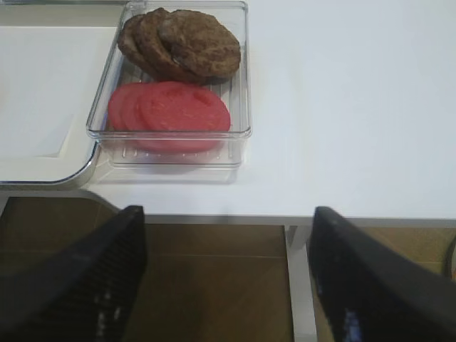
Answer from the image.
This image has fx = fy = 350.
how far is the brown patty seen at (200, 43) in front of gripper along the direction its pointing
10.3 inches
How far to the left or right of where the gripper is pointing is the brown patty seen at (200, 43)?
left 1.1 inches
Looking through the wrist camera, do I go up or down to face the brown patty seen at (200, 43) head-on?
up
